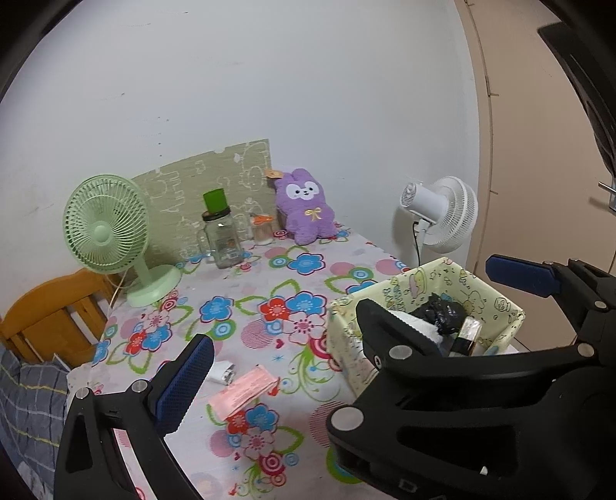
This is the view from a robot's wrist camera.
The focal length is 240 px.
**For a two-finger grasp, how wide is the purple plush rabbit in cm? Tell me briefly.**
About 11.8 centimeters across.

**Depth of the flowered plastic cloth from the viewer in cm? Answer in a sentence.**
I'd say 41.7 centimeters.

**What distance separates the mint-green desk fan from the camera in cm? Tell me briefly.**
34.0 centimeters, roughly.

